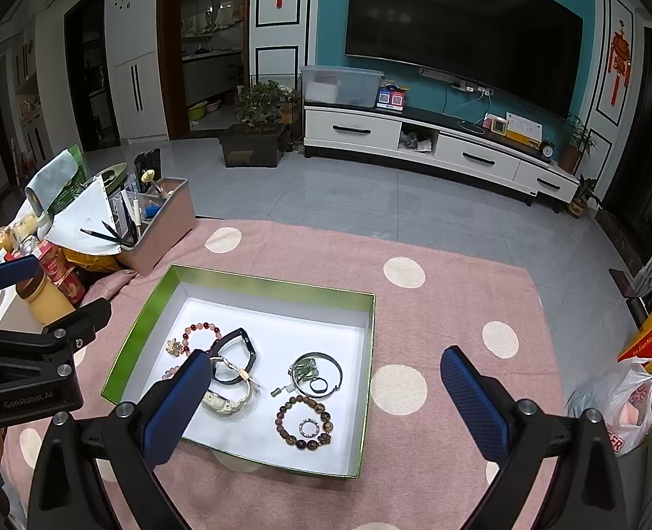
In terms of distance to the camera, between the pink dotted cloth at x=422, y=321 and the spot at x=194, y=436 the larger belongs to the pink dotted cloth at x=422, y=321.
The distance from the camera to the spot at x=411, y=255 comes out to 18.7 inches.
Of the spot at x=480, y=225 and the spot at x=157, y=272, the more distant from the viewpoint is the spot at x=480, y=225.
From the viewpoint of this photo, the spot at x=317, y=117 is 60.6 inches away.
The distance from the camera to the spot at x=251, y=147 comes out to 62.5 inches.
